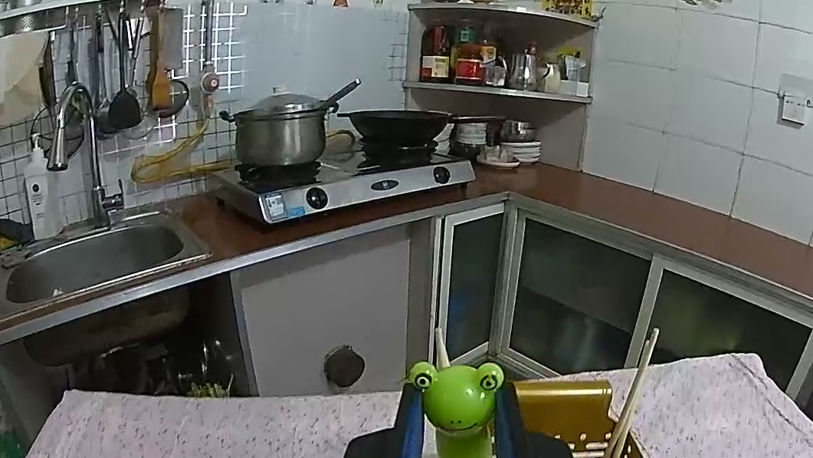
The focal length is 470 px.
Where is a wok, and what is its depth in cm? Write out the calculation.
Position in the image: (395, 127)
Endpoints: (353, 126), (442, 129)
Apparent span = sqrt((442 - 353)^2 + (129 - 126)^2) = 89 px
Actual span ≈ 27.0 cm
Depth = focal length * actual span / apparent span = 470 * 27.0 / 89 = 142.6 cm
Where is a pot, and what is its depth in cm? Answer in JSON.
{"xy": [280, 131], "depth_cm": 106.3}
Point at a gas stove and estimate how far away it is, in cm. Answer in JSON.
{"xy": [349, 176], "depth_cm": 117.5}
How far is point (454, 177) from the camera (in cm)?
140.0
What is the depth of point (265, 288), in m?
1.024
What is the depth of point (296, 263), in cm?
107.3
